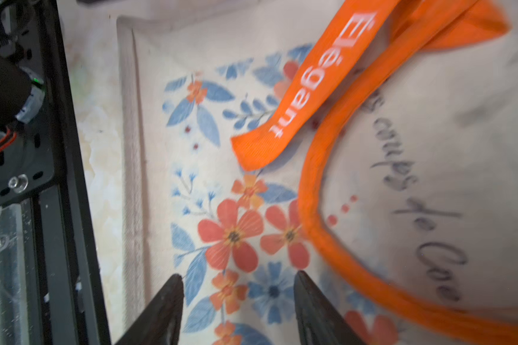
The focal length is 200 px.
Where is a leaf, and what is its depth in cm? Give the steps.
Location: (206, 124)
Edges: (198, 106), (217, 146)
Span in the image = sqrt((217 - 198)^2 + (146 - 106)^2) = 44 px
True span ≈ 4.0 cm
Distance = focal length * true span / span in the image = 200 * 4.0 / 44 = 18.2 cm
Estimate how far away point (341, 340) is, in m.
0.06
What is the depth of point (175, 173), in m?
0.17
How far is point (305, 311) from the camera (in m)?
0.09
